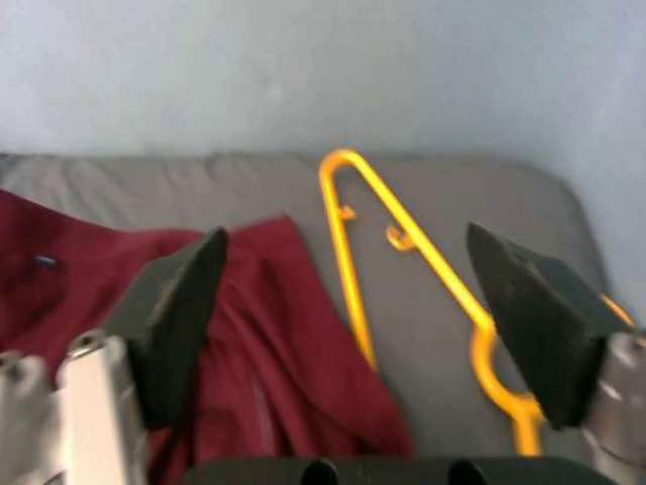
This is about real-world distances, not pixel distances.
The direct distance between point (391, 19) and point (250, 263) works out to 9 inches.
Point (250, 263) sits 13 inches from the camera.
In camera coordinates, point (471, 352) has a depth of 10 inches.
